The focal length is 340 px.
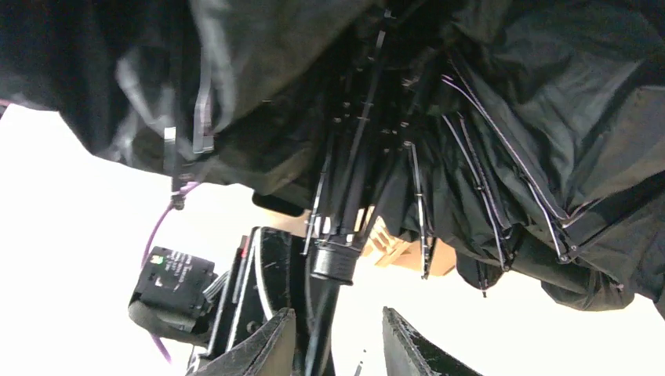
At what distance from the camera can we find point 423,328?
68.0 centimetres

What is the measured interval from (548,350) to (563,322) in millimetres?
45

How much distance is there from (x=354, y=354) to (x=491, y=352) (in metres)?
0.298

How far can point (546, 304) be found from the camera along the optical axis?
0.482 meters

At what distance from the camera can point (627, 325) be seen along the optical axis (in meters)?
0.394

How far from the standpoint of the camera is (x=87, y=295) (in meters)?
0.633

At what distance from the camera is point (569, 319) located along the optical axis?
450 mm

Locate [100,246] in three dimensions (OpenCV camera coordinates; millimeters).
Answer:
(-470, 105, 664)

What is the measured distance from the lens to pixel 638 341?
38.3 cm

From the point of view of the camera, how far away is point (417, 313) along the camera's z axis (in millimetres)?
707

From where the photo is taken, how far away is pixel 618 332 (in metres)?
0.400

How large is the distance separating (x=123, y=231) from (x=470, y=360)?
702mm

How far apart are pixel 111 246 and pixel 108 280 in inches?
2.64

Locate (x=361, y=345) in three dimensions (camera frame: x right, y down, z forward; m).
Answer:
(0.049, 0.334, 0.744)
